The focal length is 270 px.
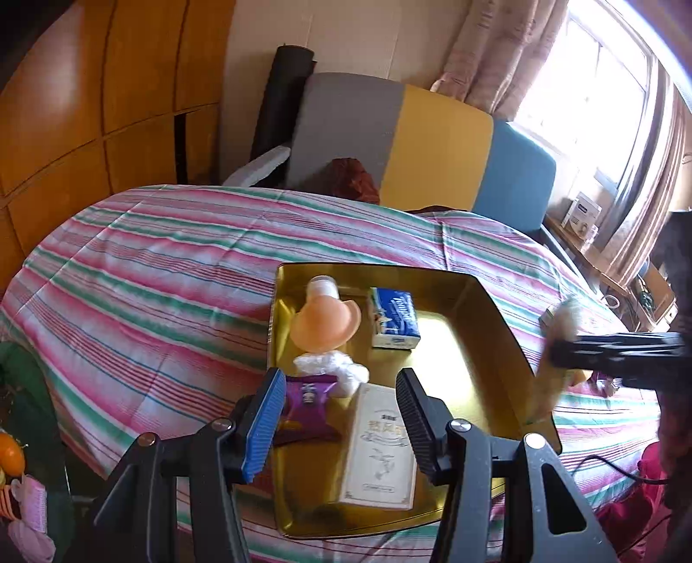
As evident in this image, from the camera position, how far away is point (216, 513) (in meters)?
0.04

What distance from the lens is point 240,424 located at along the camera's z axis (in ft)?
0.25

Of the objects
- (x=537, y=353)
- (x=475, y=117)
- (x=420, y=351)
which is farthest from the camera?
(x=475, y=117)

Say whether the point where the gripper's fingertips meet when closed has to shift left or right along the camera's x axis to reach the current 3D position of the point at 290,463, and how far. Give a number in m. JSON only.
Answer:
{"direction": "left", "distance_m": 0.043}

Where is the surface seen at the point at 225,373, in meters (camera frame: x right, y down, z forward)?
(-0.117, 0.072, 0.247)

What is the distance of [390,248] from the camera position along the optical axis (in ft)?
1.48

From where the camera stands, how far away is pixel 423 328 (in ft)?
1.09

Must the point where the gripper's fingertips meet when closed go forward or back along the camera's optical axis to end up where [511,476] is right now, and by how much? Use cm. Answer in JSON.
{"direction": "back", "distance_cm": 7.2}

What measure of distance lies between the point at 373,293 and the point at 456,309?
0.15 meters

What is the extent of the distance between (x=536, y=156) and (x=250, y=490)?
1.34m

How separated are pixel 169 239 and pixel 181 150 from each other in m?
0.82

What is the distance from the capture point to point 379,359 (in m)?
0.29

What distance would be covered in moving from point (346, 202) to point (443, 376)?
1.317 ft

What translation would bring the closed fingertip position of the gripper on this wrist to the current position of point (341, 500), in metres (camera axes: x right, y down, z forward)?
(0.001, 0.093, 0.007)

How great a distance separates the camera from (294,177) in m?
0.97

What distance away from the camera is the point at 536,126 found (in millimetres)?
902

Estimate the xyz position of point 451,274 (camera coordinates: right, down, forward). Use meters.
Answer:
(0.155, -0.039, 0.347)

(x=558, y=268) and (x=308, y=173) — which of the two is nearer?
(x=558, y=268)

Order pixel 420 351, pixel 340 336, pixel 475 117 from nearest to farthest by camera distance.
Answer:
pixel 340 336, pixel 420 351, pixel 475 117

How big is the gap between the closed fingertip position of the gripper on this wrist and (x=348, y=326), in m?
0.13

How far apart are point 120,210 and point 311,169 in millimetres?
719

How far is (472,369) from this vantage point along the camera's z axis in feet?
0.97

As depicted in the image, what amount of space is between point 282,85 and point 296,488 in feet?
4.06

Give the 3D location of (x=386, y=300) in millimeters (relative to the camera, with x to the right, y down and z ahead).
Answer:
(53, -2, 306)

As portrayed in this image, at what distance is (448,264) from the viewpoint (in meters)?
0.46

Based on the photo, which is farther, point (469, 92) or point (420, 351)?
point (469, 92)
